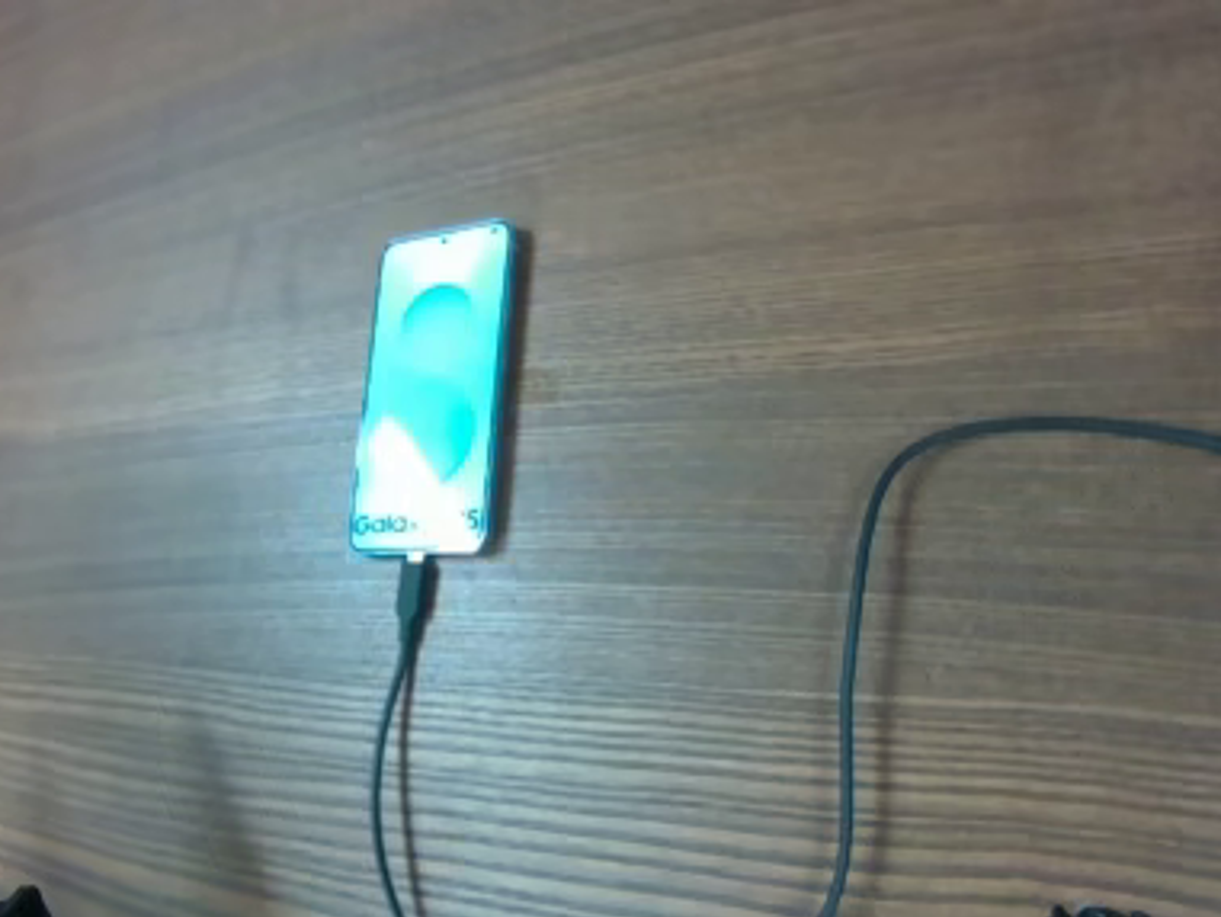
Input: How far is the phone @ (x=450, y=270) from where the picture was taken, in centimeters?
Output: 45.3 cm.
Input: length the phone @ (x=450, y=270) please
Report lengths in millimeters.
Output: 145 mm.
